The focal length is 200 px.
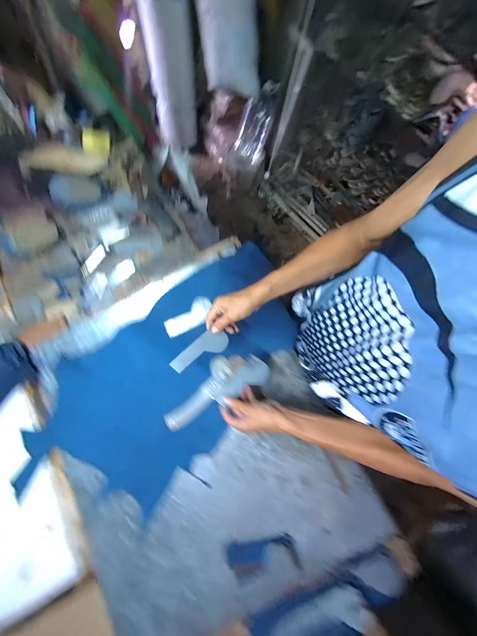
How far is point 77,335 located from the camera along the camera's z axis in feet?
1.808

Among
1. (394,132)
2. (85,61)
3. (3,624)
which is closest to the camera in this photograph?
(3,624)

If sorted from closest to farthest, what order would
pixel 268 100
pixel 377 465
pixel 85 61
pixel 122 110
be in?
1. pixel 377 465
2. pixel 85 61
3. pixel 122 110
4. pixel 268 100

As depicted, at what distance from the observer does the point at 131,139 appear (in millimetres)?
732

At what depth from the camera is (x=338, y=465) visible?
464 mm

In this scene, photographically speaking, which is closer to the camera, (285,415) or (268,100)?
(285,415)

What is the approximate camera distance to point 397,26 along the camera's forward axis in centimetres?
78.5

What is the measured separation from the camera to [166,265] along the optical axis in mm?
599

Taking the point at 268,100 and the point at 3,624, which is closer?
the point at 3,624

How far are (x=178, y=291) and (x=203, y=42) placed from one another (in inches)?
72.16

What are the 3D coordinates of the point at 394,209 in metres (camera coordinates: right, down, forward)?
(0.205, -0.143, 0.265)

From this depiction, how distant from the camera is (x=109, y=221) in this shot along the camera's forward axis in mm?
635

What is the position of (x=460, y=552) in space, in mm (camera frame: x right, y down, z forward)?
(941, 996, 855)

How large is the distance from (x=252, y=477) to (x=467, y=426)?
0.435 metres

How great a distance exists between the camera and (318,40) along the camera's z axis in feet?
3.369

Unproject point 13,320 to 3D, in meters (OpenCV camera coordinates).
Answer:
(-0.630, 0.007, 0.564)

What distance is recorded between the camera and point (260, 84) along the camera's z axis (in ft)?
4.090

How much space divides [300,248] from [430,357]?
4.996 feet

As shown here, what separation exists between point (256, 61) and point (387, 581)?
2.521m

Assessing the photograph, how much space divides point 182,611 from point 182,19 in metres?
2.453

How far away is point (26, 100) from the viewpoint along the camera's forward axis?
628 millimetres

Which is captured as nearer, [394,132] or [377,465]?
[377,465]

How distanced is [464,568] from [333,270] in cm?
139.4
